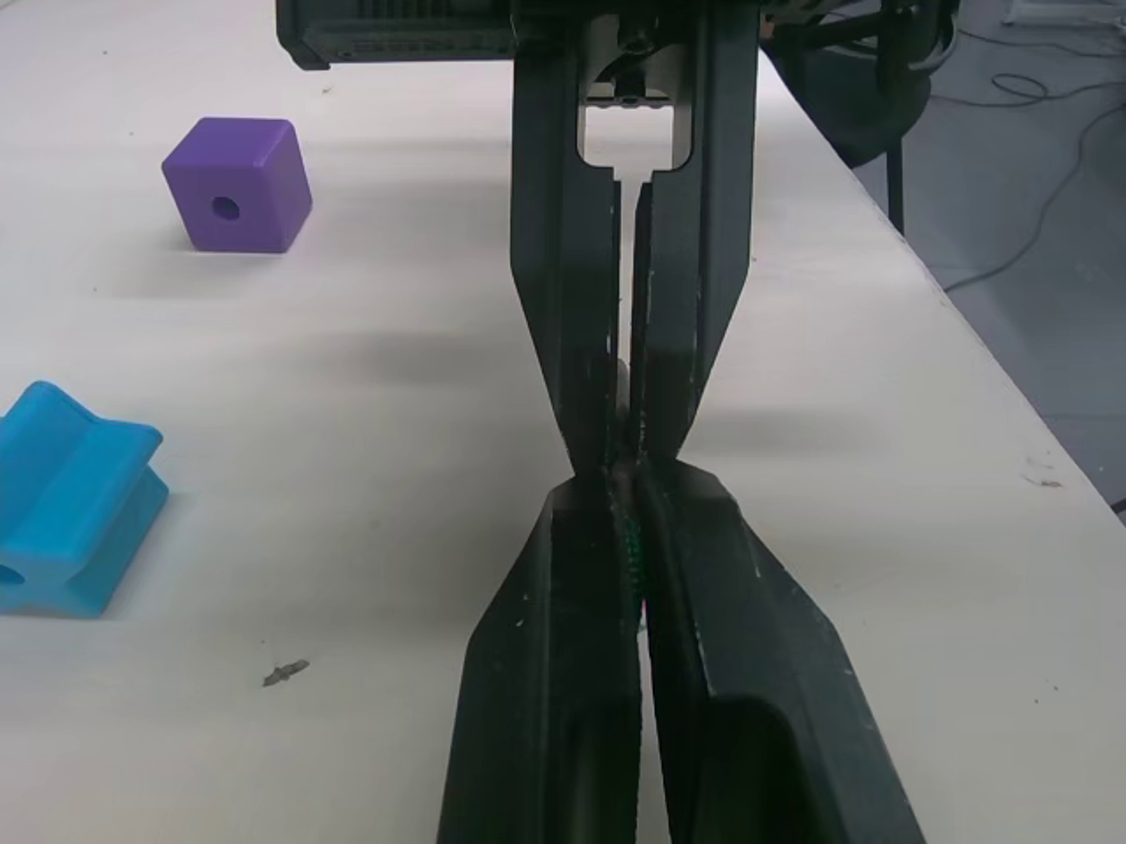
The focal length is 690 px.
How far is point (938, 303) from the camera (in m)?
0.189
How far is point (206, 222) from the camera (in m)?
0.187
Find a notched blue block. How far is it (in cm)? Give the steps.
Position in the image: (69, 523)
Edge pixels: (84, 408), (84, 618)
Size in the image = 618 - 408 = 210 px
Actual size: about 3.5 cm
Depth = focal length * actual size / size in the image = 690 * 3.5 / 210 = 11.5 cm
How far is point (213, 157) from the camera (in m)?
0.176
